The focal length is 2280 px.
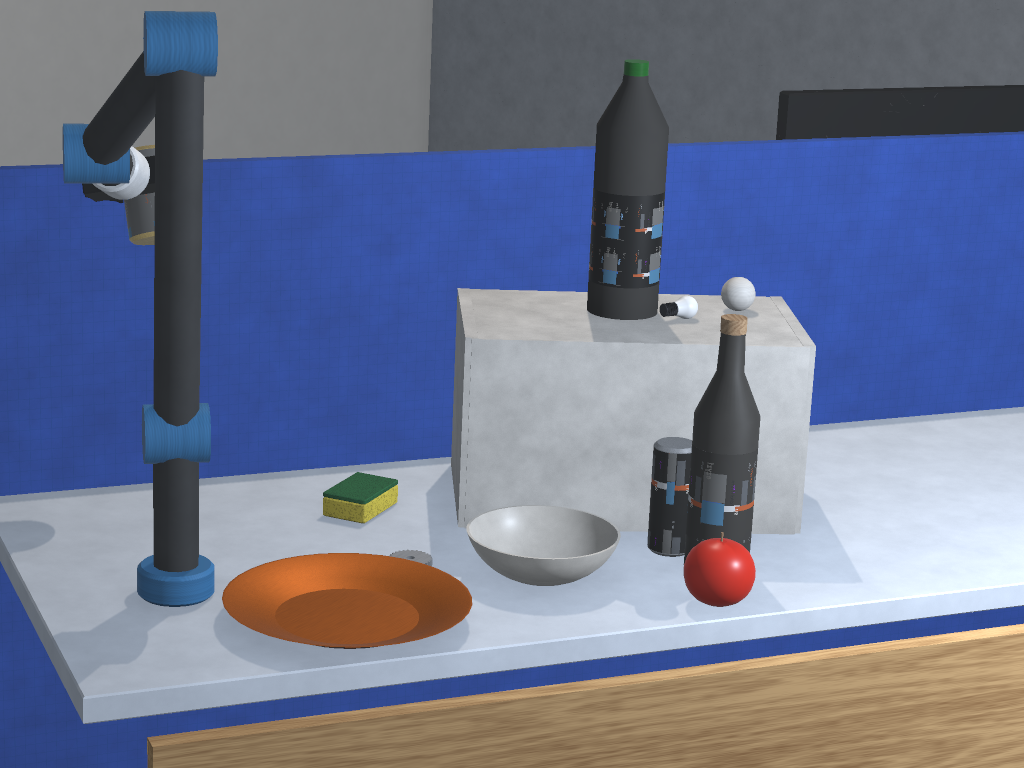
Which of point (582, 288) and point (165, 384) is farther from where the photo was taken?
point (582, 288)

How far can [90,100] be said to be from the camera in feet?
19.367

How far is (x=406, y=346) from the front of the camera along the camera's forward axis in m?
3.049

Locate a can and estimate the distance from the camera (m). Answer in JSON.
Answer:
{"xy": [669, 496], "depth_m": 2.658}

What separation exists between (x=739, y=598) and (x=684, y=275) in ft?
2.516

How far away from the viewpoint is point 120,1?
19.367 feet

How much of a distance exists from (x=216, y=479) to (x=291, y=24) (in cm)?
366.7

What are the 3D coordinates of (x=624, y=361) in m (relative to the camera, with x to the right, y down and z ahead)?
(0.133, -0.027, 2.698)

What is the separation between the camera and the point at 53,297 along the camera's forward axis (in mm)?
2846

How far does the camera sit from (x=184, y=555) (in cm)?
247.3

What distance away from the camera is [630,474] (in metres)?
2.739

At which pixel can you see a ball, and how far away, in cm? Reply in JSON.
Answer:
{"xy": [738, 293], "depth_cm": 283.2}

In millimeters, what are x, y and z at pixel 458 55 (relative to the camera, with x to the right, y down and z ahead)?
(-158, -970, 6723)

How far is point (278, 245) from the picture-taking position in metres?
2.940

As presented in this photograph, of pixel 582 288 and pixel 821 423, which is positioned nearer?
pixel 582 288

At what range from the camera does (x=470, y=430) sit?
2.711 metres

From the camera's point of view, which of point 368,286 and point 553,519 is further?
point 368,286

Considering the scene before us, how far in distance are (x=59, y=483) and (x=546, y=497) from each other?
646 millimetres

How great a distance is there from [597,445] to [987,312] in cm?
92.0
